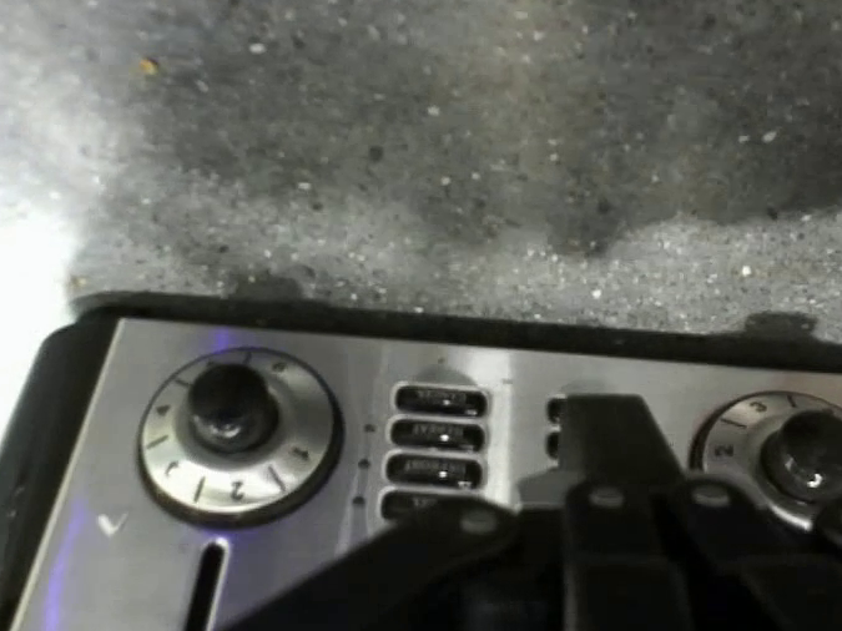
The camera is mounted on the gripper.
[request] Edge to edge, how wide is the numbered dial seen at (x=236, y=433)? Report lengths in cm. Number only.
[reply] 5
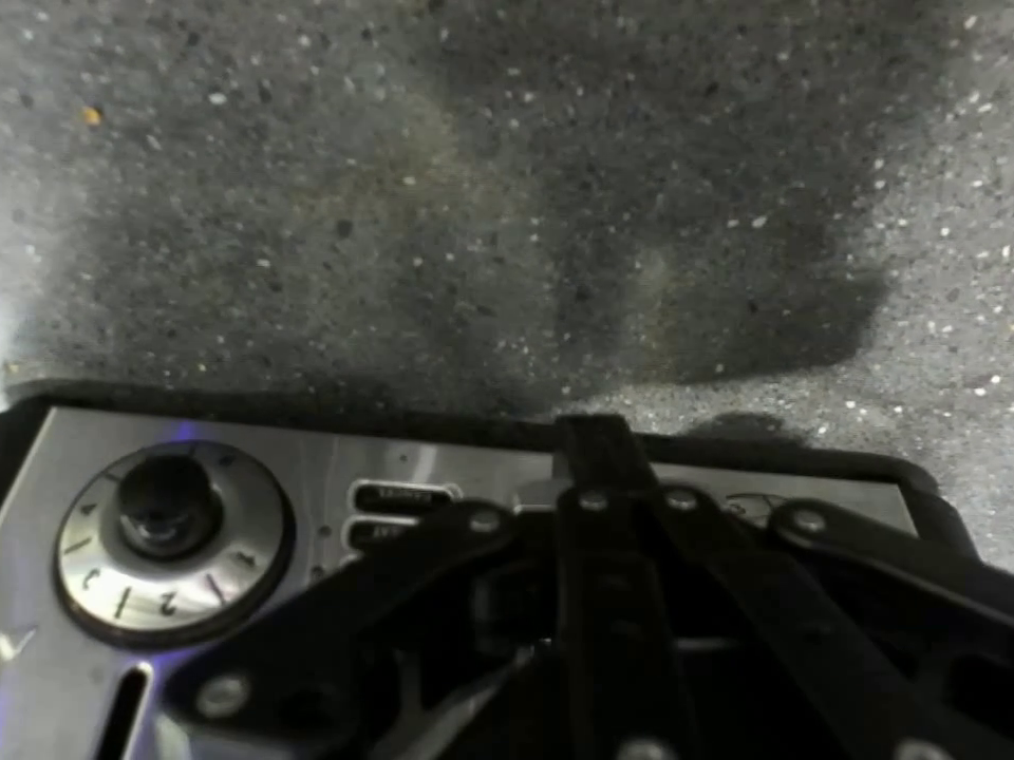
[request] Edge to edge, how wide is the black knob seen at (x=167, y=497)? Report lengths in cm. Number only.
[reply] 2
